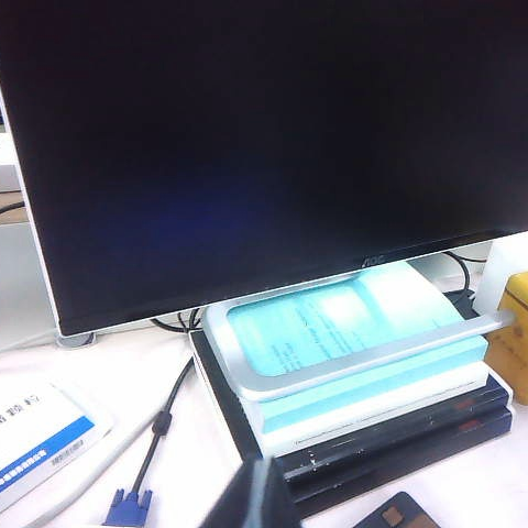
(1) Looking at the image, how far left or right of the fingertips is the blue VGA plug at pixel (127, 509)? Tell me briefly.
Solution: From here, 14.9 cm to the left.
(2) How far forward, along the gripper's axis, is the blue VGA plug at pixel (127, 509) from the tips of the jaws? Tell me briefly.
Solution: The blue VGA plug at pixel (127, 509): 20.8 cm.
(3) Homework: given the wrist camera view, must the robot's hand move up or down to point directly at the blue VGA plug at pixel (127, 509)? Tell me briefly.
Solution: Down, in its own frame.
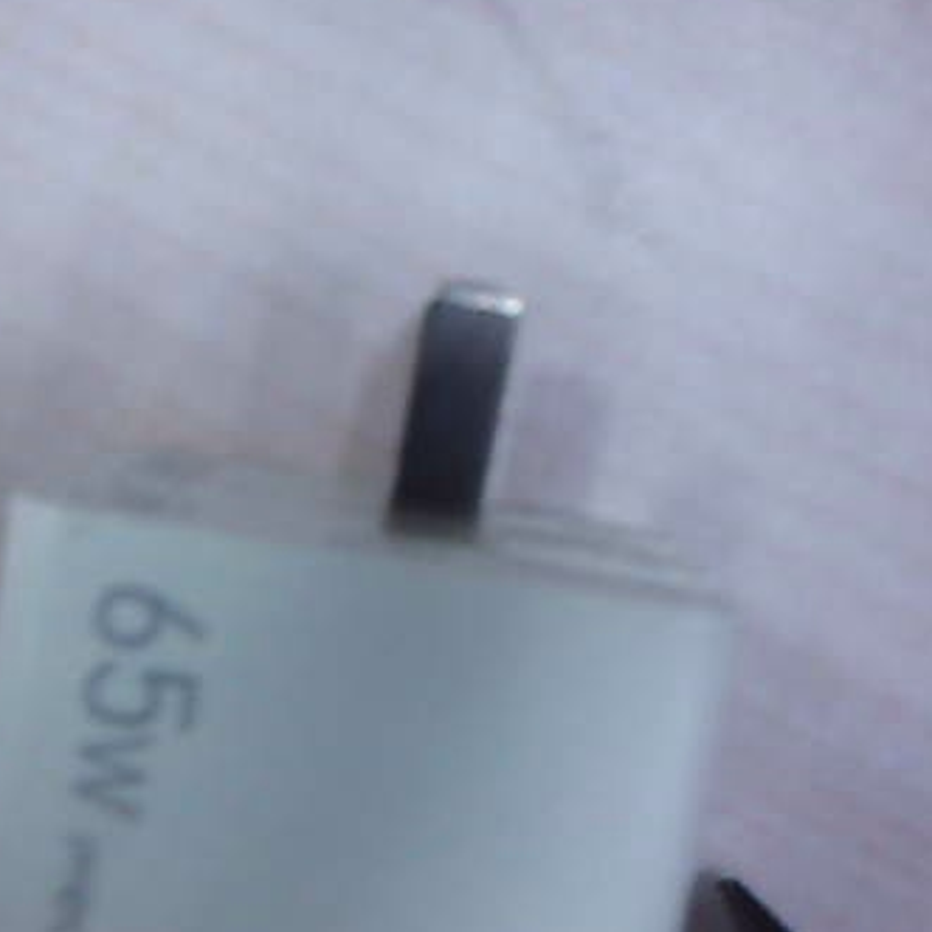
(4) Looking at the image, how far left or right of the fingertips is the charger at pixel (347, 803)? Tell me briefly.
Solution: From here, 1.0 cm to the right.
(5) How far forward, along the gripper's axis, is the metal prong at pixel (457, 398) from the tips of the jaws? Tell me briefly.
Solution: The metal prong at pixel (457, 398): 1.8 cm.
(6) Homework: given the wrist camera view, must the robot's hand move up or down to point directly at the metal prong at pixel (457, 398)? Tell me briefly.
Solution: Up, in its own frame.
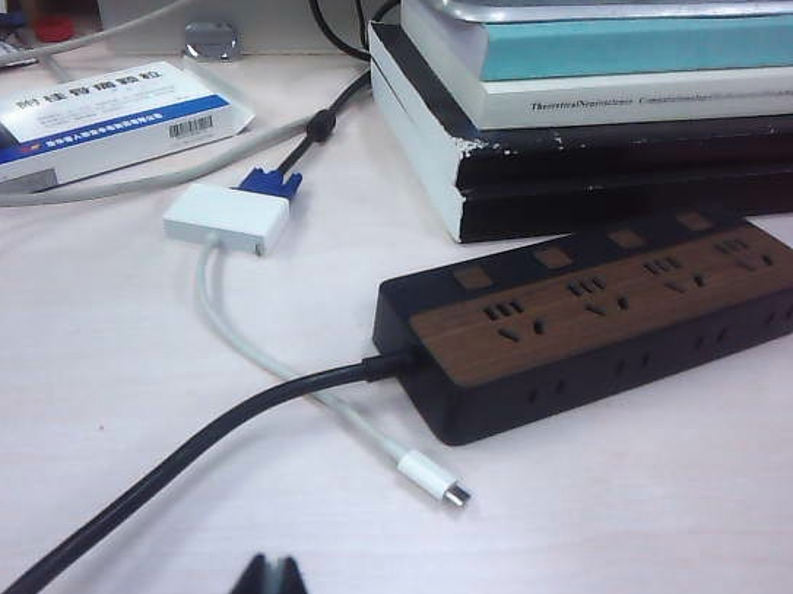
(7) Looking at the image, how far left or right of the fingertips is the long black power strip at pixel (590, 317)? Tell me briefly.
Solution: From here, 11.0 cm to the right.
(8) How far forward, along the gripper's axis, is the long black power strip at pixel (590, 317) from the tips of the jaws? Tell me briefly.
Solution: The long black power strip at pixel (590, 317): 16.9 cm.
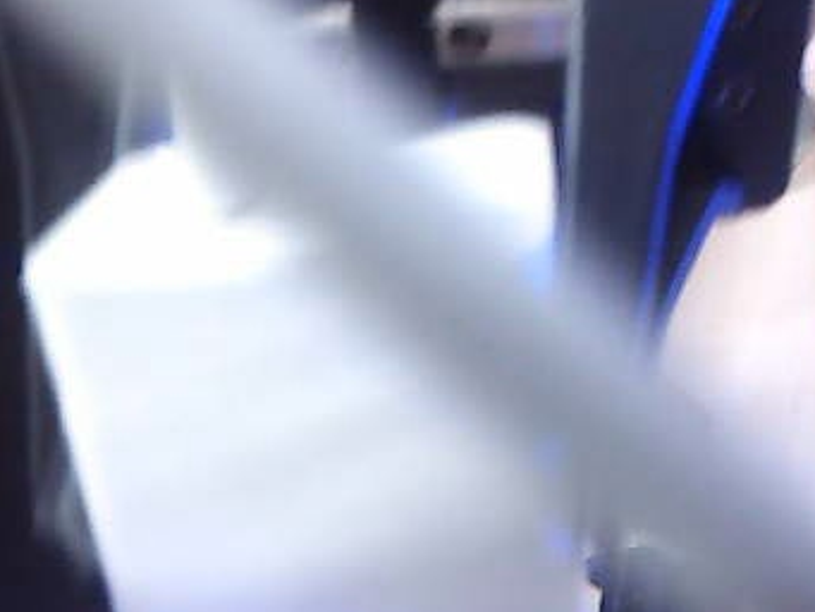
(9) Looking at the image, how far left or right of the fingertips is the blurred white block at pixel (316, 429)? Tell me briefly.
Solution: From here, 0.4 cm to the left.
